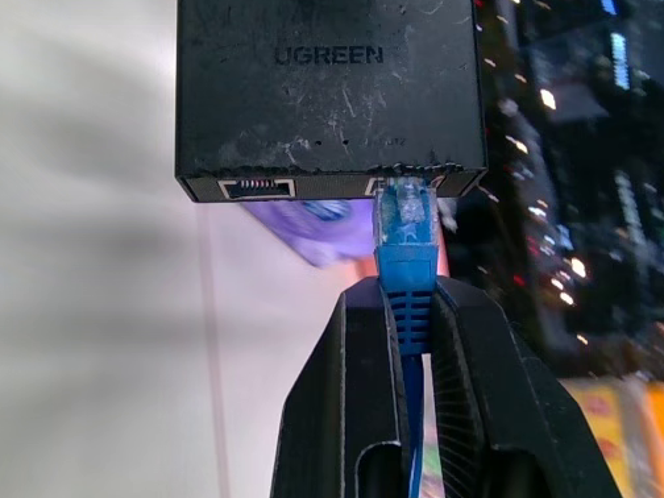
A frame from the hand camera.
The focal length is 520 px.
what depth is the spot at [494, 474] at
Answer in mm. 61
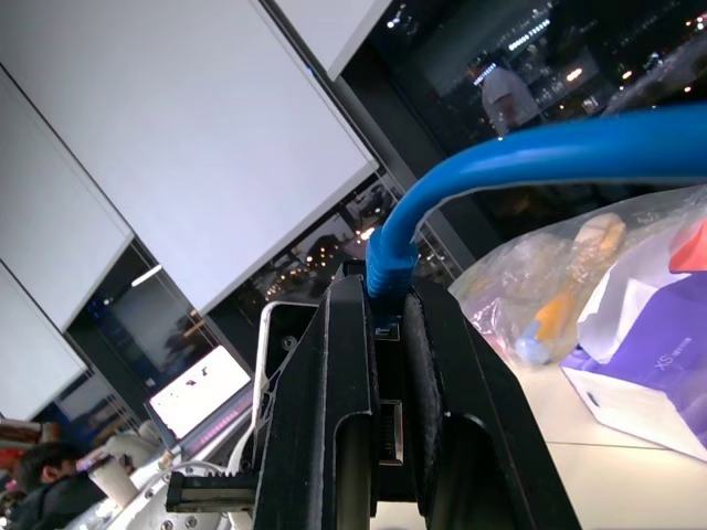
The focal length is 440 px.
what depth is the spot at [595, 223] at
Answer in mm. 508
